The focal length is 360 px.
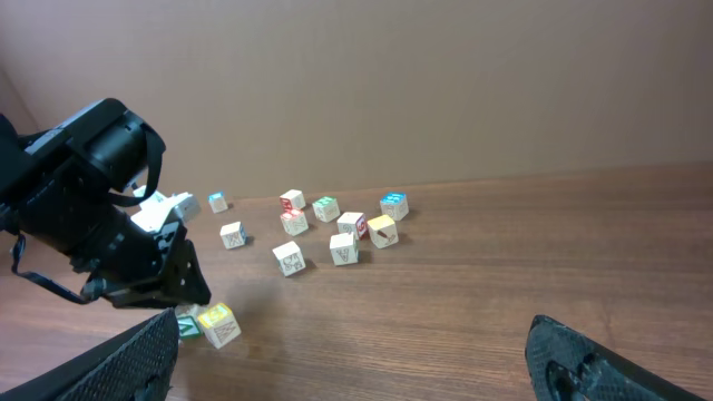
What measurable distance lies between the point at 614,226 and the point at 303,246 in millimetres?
388

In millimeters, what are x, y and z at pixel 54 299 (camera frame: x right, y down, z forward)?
(-459, 153, 549)

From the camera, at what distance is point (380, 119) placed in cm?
60.4

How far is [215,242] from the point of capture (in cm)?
60.1

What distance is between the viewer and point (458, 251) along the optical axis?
433mm

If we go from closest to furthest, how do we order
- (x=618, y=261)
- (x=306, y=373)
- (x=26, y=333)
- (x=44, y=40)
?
1. (x=306, y=373)
2. (x=618, y=261)
3. (x=26, y=333)
4. (x=44, y=40)

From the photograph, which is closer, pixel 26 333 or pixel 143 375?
pixel 143 375

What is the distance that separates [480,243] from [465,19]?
0.309 meters

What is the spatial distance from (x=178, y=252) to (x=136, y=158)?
0.304ft

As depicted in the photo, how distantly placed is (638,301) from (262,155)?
0.612 m

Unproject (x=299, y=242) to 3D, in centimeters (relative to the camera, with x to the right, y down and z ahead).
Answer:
(-8.0, 6.4, 54.1)

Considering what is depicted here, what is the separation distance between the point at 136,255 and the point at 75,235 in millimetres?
48

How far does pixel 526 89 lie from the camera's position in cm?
51.6

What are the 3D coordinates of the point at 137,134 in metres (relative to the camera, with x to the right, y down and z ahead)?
(-0.187, -0.057, 0.311)

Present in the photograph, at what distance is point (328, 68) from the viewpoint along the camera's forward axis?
1.936 ft

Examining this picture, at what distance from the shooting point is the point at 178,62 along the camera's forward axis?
0.669 meters

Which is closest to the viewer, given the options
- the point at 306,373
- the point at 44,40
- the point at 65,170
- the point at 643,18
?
the point at 65,170

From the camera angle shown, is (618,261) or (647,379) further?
(618,261)

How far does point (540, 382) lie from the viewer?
88 millimetres

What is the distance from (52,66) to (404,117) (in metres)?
0.763

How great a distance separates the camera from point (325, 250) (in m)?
0.503

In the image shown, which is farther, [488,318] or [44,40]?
[44,40]

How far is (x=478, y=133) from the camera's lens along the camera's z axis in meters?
0.566
